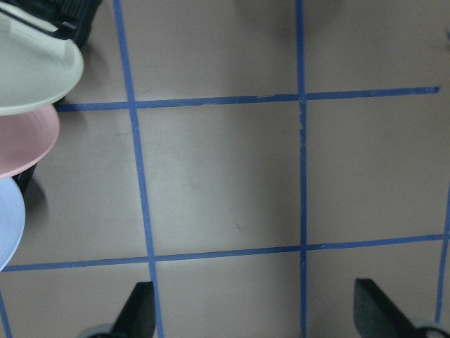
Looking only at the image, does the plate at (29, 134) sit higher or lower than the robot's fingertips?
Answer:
higher
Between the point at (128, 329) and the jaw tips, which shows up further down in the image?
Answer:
the point at (128, 329)
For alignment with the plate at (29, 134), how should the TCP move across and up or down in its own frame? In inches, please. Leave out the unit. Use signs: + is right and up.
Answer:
[-9.7, 2.9]
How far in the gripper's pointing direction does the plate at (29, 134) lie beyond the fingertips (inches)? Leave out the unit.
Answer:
9.0
